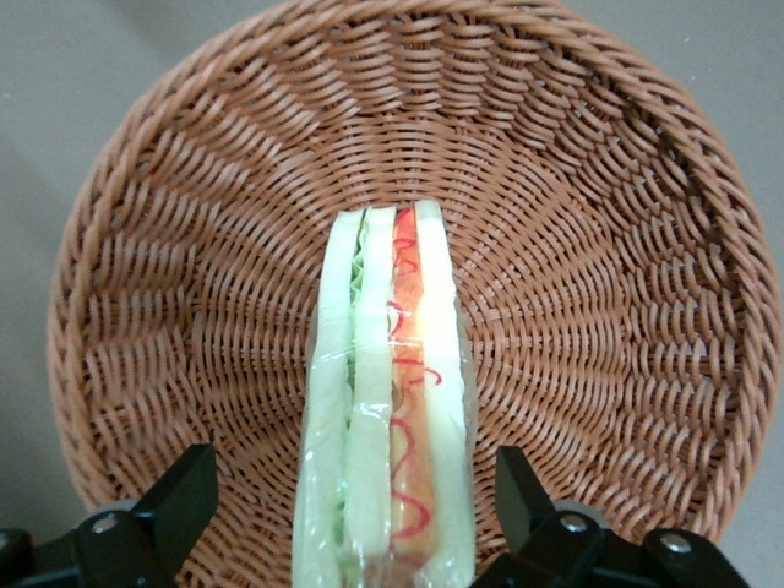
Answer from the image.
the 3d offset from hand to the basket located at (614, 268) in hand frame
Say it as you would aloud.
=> twelve centimetres right, six centimetres up, eight centimetres forward
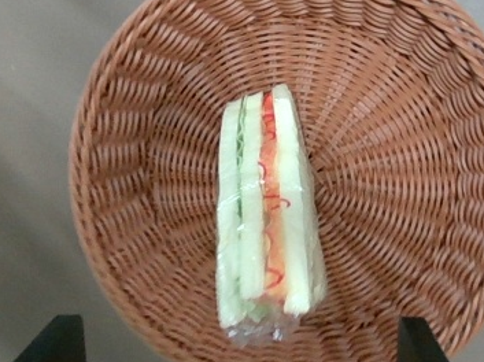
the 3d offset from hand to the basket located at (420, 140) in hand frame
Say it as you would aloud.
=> ten centimetres right, three centimetres up, twenty centimetres forward
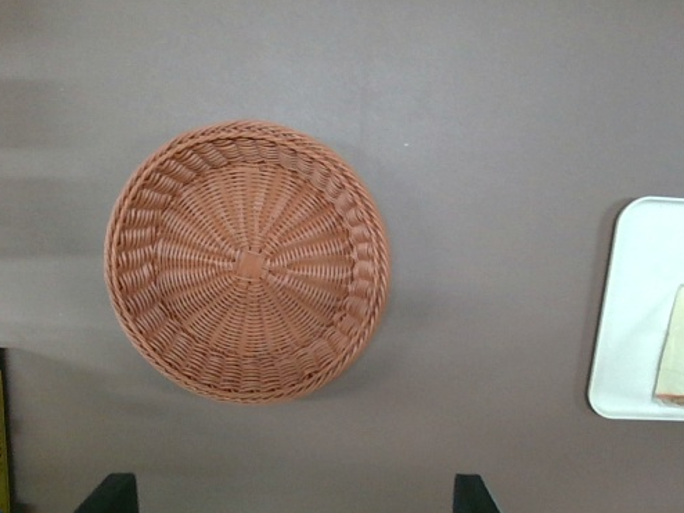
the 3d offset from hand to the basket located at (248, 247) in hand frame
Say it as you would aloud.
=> nine centimetres left, five centimetres up, forty-four centimetres forward
